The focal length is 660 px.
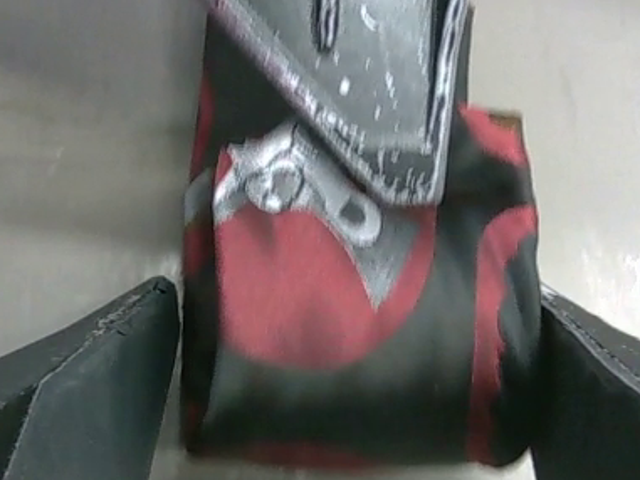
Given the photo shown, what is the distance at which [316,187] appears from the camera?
0.117m

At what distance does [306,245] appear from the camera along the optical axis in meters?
0.115

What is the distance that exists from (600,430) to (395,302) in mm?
38

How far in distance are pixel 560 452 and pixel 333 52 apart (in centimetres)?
7.8

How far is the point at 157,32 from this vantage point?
7.02 inches

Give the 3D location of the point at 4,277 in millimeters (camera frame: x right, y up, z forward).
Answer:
(-71, -8, 149)

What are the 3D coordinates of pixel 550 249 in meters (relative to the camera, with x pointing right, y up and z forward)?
(0.064, -0.003, 0.182)

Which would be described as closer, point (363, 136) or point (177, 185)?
point (363, 136)

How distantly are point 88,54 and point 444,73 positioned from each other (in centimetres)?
10.2

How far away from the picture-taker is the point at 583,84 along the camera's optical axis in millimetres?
206

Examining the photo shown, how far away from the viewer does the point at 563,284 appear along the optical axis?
7.06 inches

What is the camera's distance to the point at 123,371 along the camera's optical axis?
11.6 centimetres

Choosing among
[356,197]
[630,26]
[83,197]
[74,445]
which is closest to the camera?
[74,445]

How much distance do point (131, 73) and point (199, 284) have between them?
0.267 feet

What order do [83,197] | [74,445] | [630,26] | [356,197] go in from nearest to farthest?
[74,445] → [356,197] → [83,197] → [630,26]

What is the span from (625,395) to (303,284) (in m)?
0.052

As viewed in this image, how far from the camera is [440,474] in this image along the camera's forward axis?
156 millimetres

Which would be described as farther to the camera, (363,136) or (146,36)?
(146,36)

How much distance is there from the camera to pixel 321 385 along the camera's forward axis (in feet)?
0.364

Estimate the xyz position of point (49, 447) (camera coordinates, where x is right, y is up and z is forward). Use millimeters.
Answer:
(-36, -28, 89)

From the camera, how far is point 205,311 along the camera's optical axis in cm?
11.4

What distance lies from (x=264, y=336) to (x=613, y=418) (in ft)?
0.177

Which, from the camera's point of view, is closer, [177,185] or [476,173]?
[476,173]
